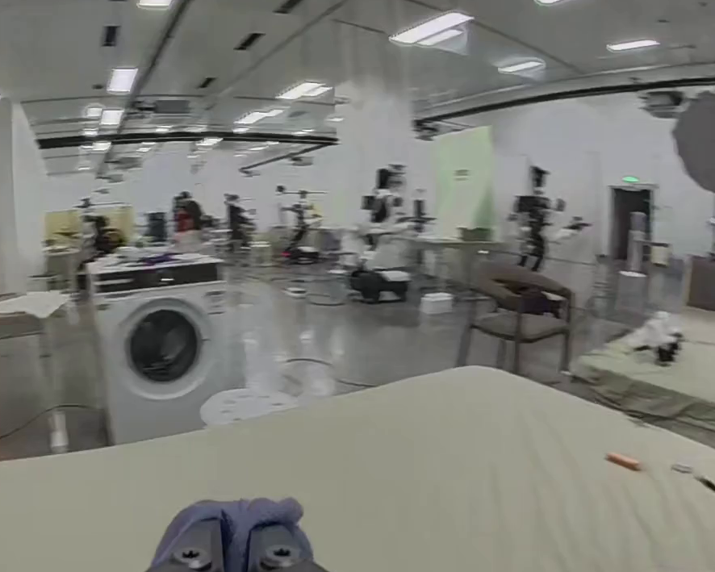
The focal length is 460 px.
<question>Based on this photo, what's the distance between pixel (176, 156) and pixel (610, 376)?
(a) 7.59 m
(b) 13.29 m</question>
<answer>a</answer>
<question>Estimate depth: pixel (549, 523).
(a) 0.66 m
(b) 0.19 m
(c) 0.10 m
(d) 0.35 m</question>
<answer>a</answer>
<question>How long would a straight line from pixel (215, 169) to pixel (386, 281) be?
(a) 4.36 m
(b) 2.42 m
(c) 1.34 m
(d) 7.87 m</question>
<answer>a</answer>
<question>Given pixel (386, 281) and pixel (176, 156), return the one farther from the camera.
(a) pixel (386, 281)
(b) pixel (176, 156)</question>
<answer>b</answer>
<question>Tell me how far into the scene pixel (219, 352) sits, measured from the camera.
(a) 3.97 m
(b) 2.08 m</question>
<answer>b</answer>
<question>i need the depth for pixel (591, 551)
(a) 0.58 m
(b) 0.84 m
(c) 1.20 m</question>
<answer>a</answer>
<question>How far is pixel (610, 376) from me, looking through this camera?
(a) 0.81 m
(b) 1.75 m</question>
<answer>b</answer>
